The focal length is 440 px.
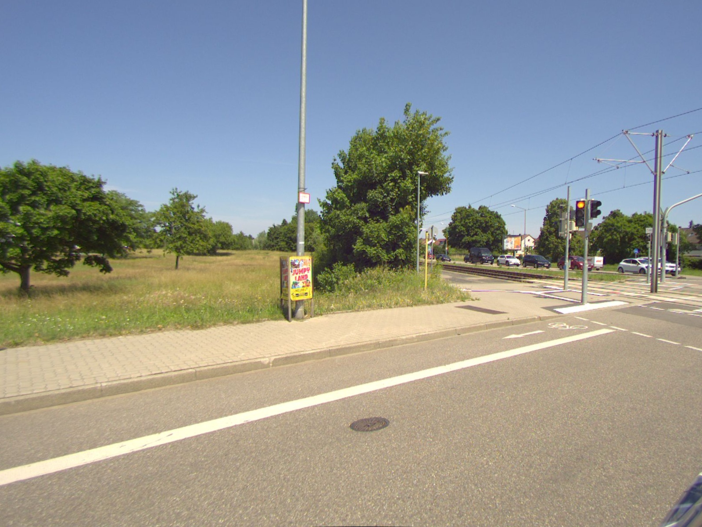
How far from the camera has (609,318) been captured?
34.5 ft

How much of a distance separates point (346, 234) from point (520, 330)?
1798cm

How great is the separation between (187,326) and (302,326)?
6.58ft

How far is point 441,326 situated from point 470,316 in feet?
4.95

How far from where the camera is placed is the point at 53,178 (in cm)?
2080

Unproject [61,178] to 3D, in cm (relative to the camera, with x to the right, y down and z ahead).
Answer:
(-1380, -389, 2115)

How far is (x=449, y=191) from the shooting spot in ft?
87.1

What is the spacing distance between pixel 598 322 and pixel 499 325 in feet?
8.34

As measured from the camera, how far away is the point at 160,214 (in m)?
44.2

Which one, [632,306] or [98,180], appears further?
[98,180]

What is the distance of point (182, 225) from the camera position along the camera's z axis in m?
43.4

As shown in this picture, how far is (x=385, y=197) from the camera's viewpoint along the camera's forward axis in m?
23.0

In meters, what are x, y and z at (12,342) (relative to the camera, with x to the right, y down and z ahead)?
(-4.75, 1.07, 6.28)

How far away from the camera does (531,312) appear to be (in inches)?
420

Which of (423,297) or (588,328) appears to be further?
(423,297)

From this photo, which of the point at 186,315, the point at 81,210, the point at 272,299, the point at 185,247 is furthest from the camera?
the point at 185,247

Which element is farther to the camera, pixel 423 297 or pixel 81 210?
pixel 81 210

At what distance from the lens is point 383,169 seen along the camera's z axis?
2388 centimetres

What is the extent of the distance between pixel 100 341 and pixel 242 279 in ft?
85.1

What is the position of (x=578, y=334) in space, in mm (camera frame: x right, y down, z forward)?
(4437, 1327, 8365)

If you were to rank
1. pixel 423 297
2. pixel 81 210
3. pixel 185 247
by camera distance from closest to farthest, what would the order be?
pixel 423 297, pixel 81 210, pixel 185 247

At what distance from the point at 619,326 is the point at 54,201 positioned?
75.1ft

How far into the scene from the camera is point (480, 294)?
48.3ft
